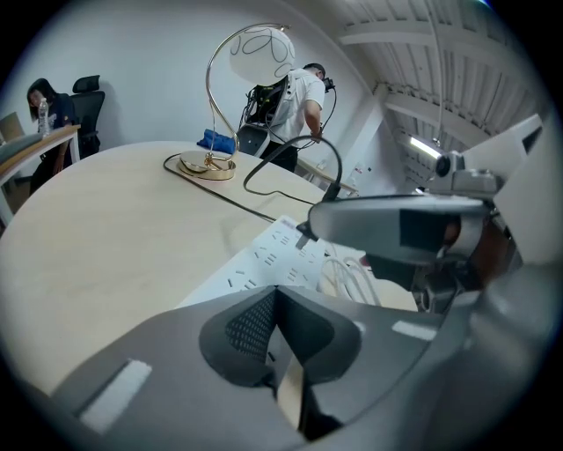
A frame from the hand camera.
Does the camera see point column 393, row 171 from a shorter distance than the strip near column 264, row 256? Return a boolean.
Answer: false
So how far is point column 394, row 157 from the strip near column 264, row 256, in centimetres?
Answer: 494.7 cm
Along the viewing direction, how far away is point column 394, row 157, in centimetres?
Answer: 300.7 cm
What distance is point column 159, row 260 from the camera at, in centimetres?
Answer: 10.4 cm
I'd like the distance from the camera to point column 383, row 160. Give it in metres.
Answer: 2.963 m
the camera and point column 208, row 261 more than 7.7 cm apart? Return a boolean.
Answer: true
